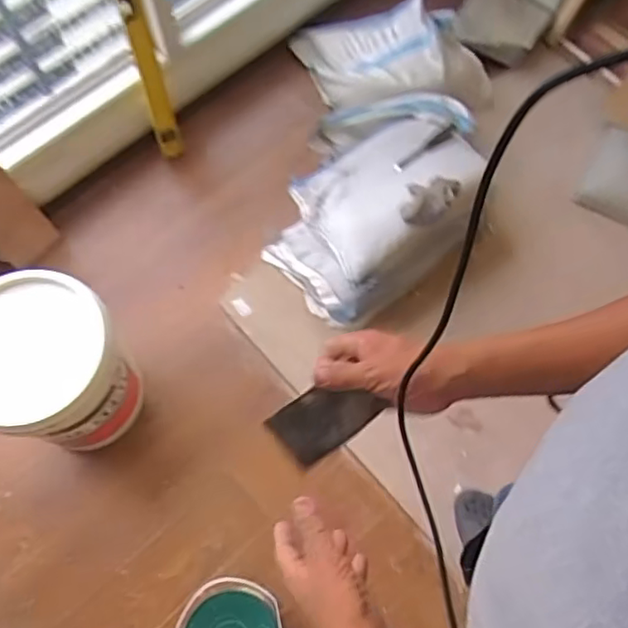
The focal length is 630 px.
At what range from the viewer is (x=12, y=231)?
1485 mm

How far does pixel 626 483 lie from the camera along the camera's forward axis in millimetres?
252

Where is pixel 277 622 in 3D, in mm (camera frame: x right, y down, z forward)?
(-69, 569, 1167)

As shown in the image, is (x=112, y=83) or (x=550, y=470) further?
(x=112, y=83)

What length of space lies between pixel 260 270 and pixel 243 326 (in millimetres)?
157

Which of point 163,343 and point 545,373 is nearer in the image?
point 545,373

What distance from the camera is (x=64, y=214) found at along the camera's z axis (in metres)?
1.540

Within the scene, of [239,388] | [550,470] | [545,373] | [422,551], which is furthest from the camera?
[239,388]

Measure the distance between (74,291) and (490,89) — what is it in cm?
124.2

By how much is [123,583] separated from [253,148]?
113.2cm

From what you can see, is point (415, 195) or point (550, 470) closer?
point (550, 470)

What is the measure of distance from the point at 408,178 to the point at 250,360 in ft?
1.820

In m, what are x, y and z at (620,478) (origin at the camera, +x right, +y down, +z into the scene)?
(0.122, 0.066, 0.259)

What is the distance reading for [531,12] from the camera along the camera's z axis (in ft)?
6.015

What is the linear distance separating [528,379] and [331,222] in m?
0.889

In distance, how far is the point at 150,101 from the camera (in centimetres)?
155.7

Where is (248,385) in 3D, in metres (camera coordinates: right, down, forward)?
(-0.155, 0.169, 1.483)

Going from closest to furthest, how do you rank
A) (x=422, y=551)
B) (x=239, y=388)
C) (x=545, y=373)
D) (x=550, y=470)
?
(x=550, y=470) → (x=545, y=373) → (x=422, y=551) → (x=239, y=388)

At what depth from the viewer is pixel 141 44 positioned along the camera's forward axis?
1.449m

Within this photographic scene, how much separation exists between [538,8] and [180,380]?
145.8cm

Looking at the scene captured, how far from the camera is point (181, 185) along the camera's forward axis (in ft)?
5.416

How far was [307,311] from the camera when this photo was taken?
158.3 centimetres

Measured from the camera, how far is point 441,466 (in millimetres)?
1370
